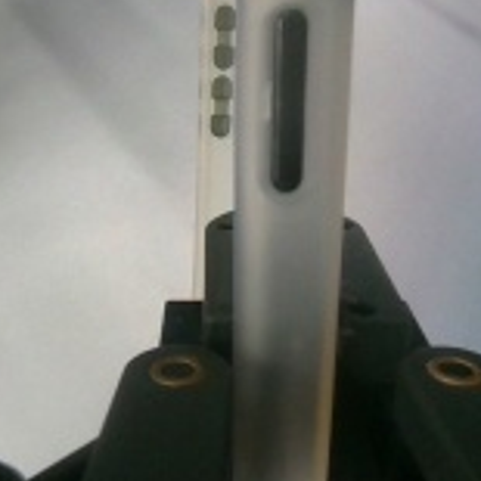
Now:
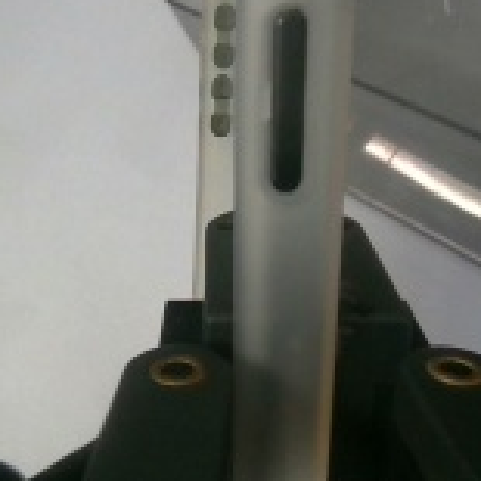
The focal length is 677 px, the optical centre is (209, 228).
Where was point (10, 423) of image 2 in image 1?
[98, 171]
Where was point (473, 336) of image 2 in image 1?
out of view
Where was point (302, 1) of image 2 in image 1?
moved
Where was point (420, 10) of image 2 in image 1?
out of view
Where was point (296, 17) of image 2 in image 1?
moved
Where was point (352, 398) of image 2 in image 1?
on the gripper
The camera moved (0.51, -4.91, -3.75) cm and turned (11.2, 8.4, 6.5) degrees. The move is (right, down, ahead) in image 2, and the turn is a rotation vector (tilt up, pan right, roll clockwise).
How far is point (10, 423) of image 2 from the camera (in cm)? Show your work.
Same point in image 1: (98, 171)
Lens distortion: small
Corrected for the turn = (98, 171) rotated by (-11.2, -8.4, -6.5) degrees = (-6, 323)
Disparity in y = 323 - 423 = -100 px
Pixels from centre = 323 - 228 = 95 px
Depth = (focal length * move down - pixels from centre * move ahead) / disparity = (677 * (-4.91) - 95 * (-3.75)) / (-100) = (-3324.07 - (-356.25)) / (-100) = -2967.82 / (-100) = 29.7 cm
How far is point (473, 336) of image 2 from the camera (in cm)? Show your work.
Same point in image 1: out of view, so can't triangulate
Depth by eye ≈ 24.2 cm
